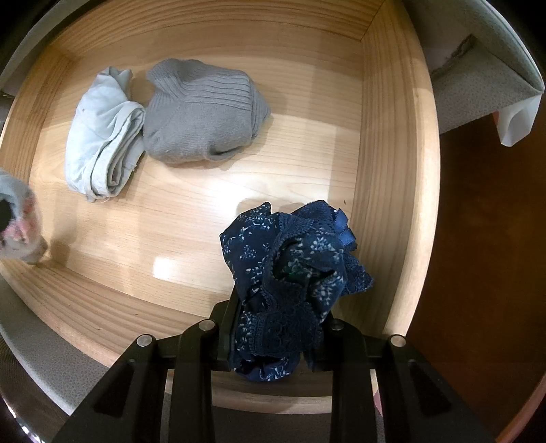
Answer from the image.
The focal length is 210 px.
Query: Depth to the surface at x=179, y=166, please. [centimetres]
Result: 15.8
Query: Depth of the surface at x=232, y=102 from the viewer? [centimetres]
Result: 13.0
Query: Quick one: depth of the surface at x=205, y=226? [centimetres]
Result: 16.2
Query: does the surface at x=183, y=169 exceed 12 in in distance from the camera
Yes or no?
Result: No.
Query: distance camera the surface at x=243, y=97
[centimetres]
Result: 13.0
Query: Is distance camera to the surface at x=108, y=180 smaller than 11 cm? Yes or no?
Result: No.
